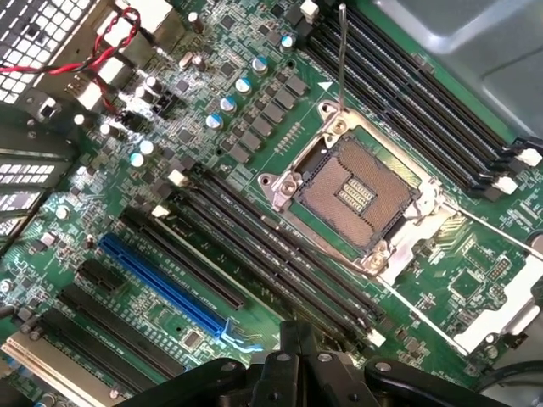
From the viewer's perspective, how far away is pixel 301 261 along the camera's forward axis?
0.677ft

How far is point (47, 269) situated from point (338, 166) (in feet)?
0.623

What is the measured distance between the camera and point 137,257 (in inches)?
7.81

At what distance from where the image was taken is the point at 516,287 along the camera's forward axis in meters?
0.161

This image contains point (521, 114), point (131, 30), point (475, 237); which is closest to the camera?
point (131, 30)

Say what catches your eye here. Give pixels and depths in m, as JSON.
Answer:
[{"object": "CPU socket", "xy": [356, 199], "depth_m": 0.204}]

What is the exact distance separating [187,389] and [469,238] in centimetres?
19.2

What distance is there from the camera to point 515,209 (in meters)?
0.206

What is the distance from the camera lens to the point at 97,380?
0.681 feet

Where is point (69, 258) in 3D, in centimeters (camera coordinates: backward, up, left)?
(-20.4, -3.1, 12.5)

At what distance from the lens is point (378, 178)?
20.1cm

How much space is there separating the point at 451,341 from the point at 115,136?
213mm

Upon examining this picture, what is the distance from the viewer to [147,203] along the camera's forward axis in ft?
0.656

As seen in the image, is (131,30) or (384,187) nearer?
(131,30)

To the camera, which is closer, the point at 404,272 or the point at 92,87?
the point at 92,87

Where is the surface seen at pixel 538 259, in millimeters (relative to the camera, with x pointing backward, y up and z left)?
(-160, -25, -130)

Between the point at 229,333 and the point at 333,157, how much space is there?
12.2 centimetres

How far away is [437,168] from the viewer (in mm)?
202
